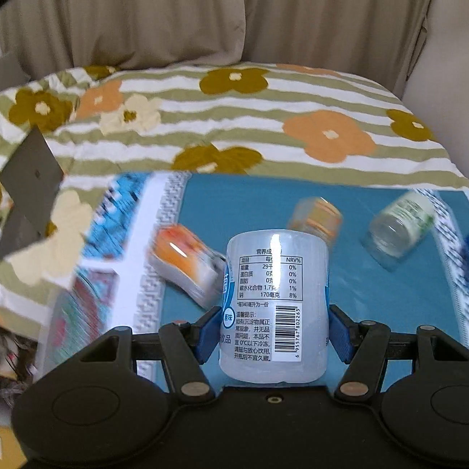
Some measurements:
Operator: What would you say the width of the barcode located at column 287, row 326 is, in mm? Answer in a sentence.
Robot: From the image, the width of the barcode located at column 287, row 326 is estimated at 11 millimeters.
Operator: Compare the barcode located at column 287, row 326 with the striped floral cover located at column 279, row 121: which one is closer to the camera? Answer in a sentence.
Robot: Of the barcode located at column 287, row 326 and the striped floral cover located at column 279, row 121, nearest the camera position is the barcode.
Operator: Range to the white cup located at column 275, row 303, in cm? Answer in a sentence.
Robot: The z-distance from the camera to the white cup located at column 275, row 303 is 12.3 centimeters.
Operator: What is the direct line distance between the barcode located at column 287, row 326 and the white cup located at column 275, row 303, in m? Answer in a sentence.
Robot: Going straight from the barcode located at column 287, row 326 to the white cup located at column 275, row 303 covers 0.012 meters.
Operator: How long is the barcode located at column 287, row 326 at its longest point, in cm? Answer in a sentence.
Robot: End to end, the barcode located at column 287, row 326 spans about 2.2 centimeters.
